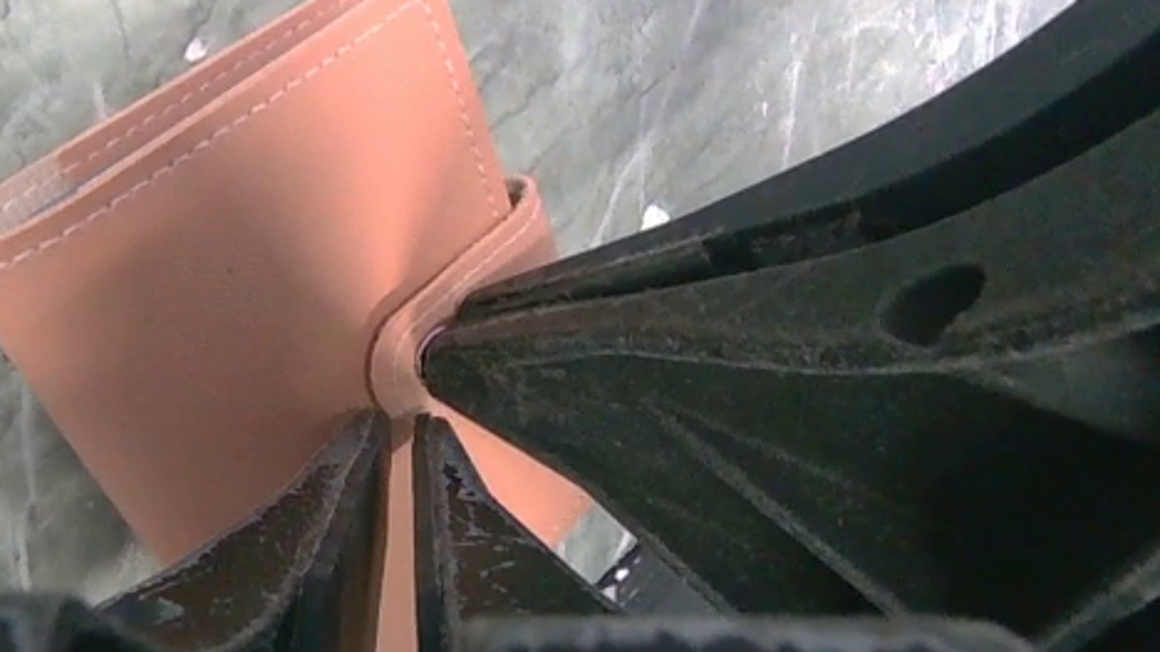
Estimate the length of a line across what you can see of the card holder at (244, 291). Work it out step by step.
True size ≈ 7.9 cm
Edges: (93, 472), (543, 205)
Apparent size = √((543 − 93)² + (472 − 205)²) = 523 px
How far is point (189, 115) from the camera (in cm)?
12.7
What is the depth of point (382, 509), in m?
0.10
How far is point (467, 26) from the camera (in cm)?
16.2
